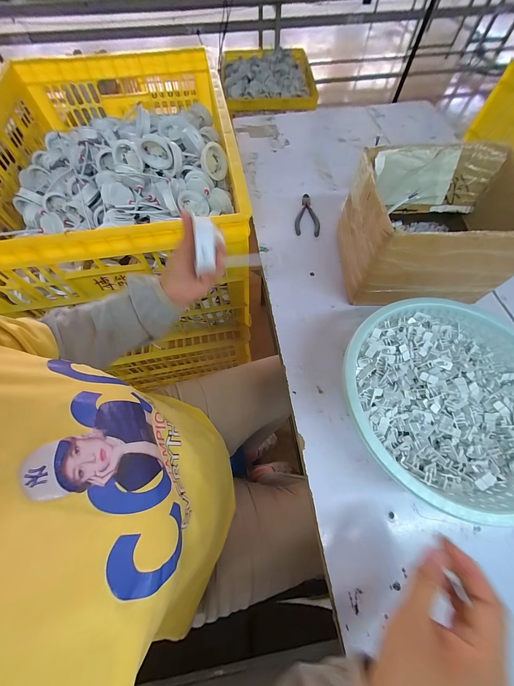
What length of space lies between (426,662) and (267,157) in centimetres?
85.6

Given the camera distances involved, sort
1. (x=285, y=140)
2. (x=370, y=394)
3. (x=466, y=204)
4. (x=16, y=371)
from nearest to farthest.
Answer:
(x=16, y=371) → (x=370, y=394) → (x=466, y=204) → (x=285, y=140)

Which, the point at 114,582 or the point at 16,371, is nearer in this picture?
the point at 114,582

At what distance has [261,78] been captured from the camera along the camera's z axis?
1.755m

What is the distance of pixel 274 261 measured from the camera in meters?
0.480

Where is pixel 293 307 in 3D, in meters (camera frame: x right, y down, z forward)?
(0.064, -0.063, 0.434)

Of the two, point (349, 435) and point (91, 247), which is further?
point (91, 247)

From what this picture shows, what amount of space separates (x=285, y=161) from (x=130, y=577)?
2.669ft

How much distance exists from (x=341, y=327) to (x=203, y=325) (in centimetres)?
49.3

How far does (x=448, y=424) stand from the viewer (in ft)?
0.968

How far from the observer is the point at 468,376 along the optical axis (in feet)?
0.995

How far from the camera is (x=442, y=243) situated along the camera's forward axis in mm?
302

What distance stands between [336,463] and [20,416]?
0.335 m

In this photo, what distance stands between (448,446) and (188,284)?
392 millimetres

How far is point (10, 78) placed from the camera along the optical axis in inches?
31.51

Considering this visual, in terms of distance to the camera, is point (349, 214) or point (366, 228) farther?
point (349, 214)

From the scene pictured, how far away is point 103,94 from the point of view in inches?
35.20

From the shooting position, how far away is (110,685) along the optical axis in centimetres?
14.5

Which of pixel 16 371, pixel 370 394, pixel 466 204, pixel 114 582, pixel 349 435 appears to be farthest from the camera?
pixel 466 204

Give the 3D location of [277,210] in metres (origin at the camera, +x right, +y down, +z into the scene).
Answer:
(0.045, -0.302, 0.553)

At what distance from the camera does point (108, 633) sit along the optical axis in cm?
14.8

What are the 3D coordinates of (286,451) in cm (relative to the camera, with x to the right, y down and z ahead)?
(12.3, 45.7, 103.0)

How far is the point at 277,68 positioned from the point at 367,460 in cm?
266.4
